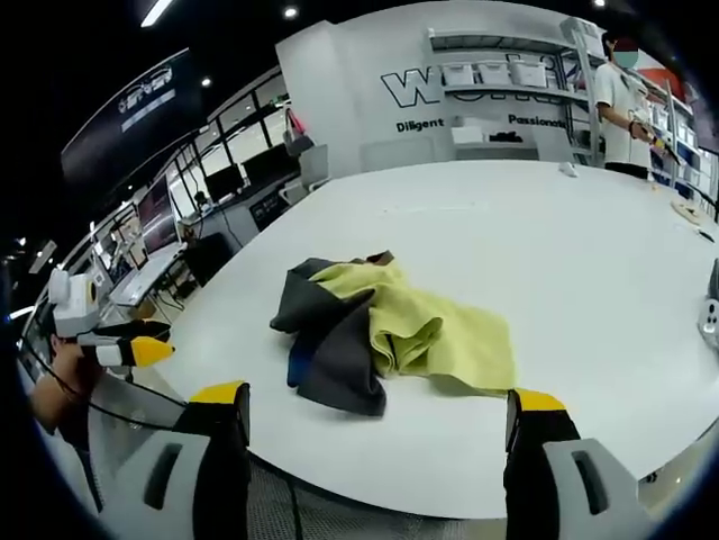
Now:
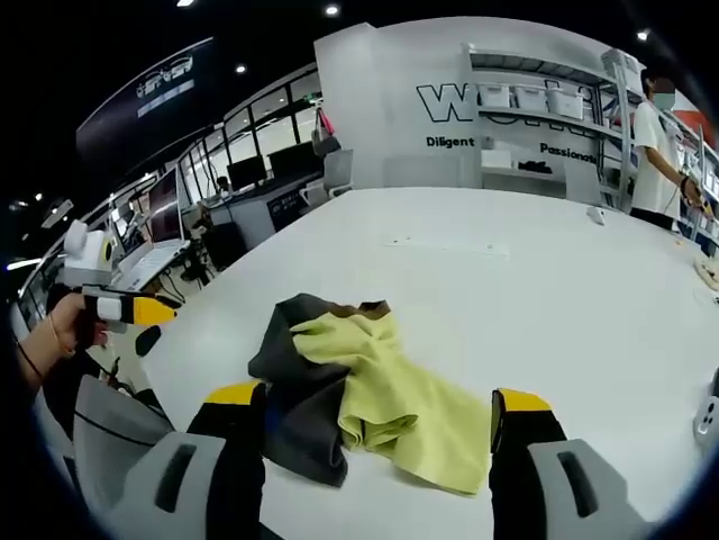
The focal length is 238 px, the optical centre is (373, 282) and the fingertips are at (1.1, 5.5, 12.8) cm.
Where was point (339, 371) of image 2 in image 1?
[363, 295]
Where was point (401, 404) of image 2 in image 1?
[425, 315]
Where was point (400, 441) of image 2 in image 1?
[430, 352]
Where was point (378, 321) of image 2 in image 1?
[385, 266]
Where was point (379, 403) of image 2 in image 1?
[404, 321]
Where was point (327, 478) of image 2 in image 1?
[368, 408]
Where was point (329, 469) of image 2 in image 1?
[369, 398]
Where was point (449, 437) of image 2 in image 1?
[474, 346]
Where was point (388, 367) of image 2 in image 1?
[405, 290]
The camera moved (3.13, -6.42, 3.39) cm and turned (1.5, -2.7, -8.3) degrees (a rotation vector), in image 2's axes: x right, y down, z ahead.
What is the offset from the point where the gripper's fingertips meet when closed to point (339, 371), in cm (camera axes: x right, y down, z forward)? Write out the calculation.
In image 1: (363, 295)
Lens distortion: too large to triangulate
Depth by eye ≈ 20.8 cm
Right of the camera ≈ -3.2 cm
Down from the camera ≈ 8.3 cm
From the fingertips = (right, down, depth) - fingertips = (-3.2, 8.3, 20.8) - (1.1, 5.5, 12.8) = (-4.3, 2.8, 8.0) cm
Between the fingers? no
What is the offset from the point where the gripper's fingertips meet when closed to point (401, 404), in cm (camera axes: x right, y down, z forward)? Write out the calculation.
In image 1: (425, 315)
Lens distortion: too large to triangulate
Depth by eye ≈ 18.8 cm
Right of the camera ≈ 2.5 cm
Down from the camera ≈ 10.7 cm
From the fingertips = (right, down, depth) - fingertips = (2.5, 10.7, 18.8) - (1.1, 5.5, 12.8) = (1.4, 5.2, 6.0) cm
Between the fingers? no
